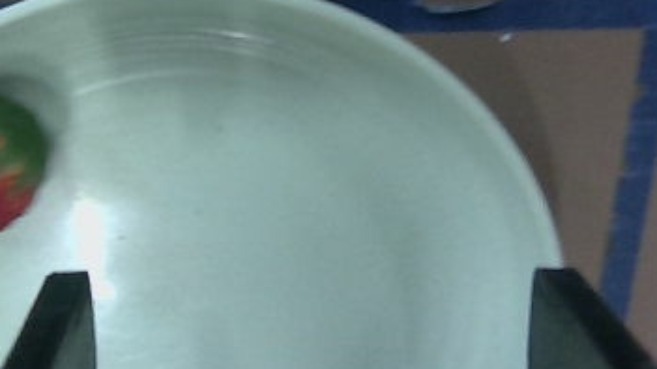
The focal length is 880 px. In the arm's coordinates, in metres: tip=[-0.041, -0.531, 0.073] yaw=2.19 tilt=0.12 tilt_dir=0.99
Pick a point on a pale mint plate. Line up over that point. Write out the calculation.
Pale mint plate: at (306, 227)
Where the gripper would land: (288, 157)
Gap right in the image: about 0.005 m
Gap up in the image: about -0.021 m
Image right, in the arm's axes = (cos(yaw), sin(yaw)) = (cos(2.19), sin(2.19)) = (-0.580, 0.814)
Image up, in the arm's axes = (-sin(yaw), cos(yaw)) = (-0.814, -0.580)
Move = gap right * image right + gap up * image up = 0.005 * (-0.580, 0.814) + (-0.021) * (-0.814, -0.580) = (0.014, 0.016) m
New position = tip + move = (-0.041, -0.531) + (0.014, 0.016) = (-0.027, -0.515) m
Length of the move = sqrt(0.014^2 + 0.016^2) = 0.021 m
Lined up before the move (within 0.02 m)? 0.021 >= 0.02, so no
